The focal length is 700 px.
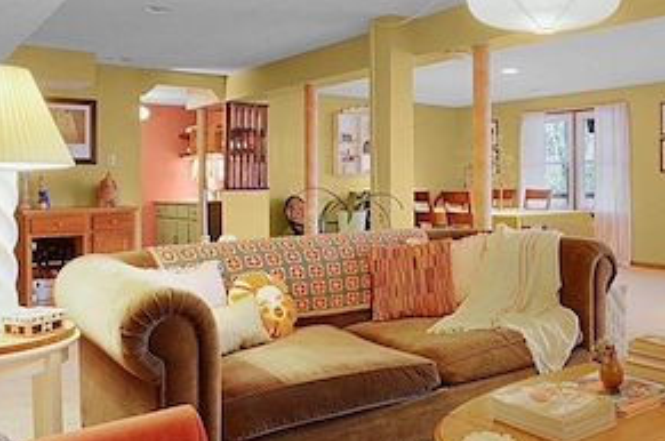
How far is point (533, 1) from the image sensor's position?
248 cm

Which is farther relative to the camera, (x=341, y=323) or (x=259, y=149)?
(x=259, y=149)

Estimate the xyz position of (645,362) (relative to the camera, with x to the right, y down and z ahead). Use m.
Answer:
(1.11, 0.51, 2.33)

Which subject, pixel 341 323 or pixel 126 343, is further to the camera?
pixel 341 323

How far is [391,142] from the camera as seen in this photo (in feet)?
17.4

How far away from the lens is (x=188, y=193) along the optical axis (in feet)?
35.7

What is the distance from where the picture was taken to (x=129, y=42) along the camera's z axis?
6.66 meters

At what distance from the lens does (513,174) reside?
32.6ft

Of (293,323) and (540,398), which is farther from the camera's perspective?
(293,323)

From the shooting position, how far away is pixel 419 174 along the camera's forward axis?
10.6 meters

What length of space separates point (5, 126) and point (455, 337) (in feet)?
6.00

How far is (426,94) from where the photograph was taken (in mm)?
9291

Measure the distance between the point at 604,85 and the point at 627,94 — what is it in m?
0.33

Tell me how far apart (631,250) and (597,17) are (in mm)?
6613

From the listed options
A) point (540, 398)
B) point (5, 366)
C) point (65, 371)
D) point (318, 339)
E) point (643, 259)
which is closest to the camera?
point (540, 398)

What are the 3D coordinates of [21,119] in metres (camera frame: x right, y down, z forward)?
(-0.99, -0.34, 2.57)

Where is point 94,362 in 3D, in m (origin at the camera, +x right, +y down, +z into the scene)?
(-0.82, 0.51, 2.84)

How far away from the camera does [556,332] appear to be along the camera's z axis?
309cm

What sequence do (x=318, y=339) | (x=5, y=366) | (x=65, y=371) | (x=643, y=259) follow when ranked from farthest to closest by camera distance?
(x=643, y=259)
(x=65, y=371)
(x=318, y=339)
(x=5, y=366)

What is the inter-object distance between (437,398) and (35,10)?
2.71m

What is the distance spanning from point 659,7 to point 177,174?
27.4 feet

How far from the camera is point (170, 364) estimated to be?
2.31m

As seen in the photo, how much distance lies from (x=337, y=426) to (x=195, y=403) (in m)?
0.54
